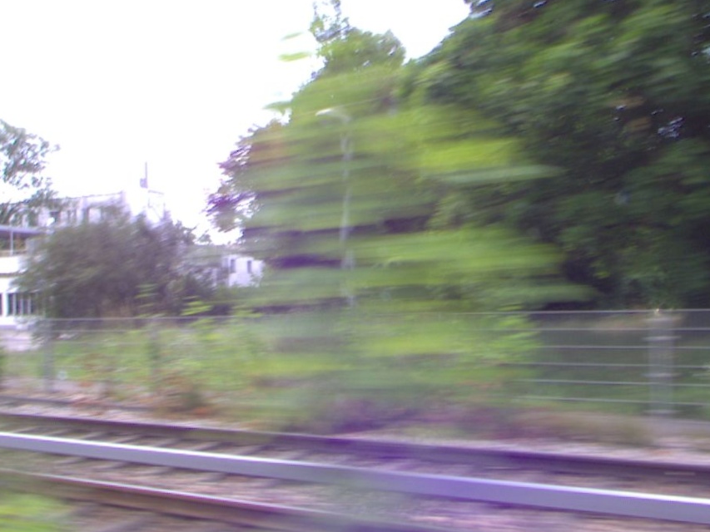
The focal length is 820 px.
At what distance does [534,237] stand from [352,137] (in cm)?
1360

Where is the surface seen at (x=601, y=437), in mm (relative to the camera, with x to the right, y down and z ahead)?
(2685, 1815, 8999)

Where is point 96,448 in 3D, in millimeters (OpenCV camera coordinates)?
(-2787, 1890, 8566)

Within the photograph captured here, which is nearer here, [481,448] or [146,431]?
[481,448]

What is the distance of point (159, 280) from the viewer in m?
24.0

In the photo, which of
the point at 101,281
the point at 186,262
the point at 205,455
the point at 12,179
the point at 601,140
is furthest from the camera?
the point at 12,179

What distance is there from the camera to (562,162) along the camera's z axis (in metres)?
15.3

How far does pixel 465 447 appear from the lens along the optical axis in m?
8.99

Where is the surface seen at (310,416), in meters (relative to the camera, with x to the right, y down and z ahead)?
(-0.58, 1.82, 10.17)

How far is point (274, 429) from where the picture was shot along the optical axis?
10.3 meters

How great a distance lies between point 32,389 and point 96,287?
8.06 meters

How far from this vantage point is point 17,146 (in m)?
70.1

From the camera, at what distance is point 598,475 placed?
24.4ft

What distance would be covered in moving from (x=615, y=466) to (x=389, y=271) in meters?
6.05

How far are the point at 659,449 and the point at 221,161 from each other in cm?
2155

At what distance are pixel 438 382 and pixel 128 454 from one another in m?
6.96

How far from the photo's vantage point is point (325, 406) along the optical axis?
33.9 ft

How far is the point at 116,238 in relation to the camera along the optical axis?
21.2 meters

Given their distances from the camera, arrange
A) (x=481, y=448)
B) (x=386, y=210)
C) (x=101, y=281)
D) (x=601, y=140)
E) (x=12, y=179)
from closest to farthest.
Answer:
(x=386, y=210) < (x=481, y=448) < (x=601, y=140) < (x=101, y=281) < (x=12, y=179)

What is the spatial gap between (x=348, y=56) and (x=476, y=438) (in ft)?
26.0

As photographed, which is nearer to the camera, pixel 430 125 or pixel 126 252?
pixel 430 125

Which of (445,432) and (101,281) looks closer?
(445,432)

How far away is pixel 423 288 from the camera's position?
214 cm
